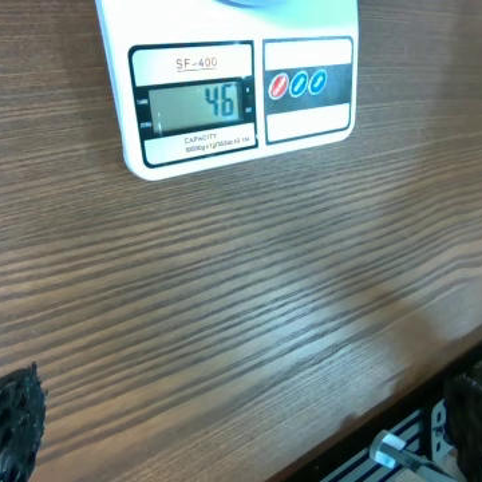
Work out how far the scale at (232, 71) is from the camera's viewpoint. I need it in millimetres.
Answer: approximately 219 millimetres
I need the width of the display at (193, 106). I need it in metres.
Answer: approximately 0.019 metres
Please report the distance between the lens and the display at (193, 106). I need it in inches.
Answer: approximately 8.4 inches
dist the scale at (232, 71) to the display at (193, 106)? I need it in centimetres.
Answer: approximately 2.8 centimetres
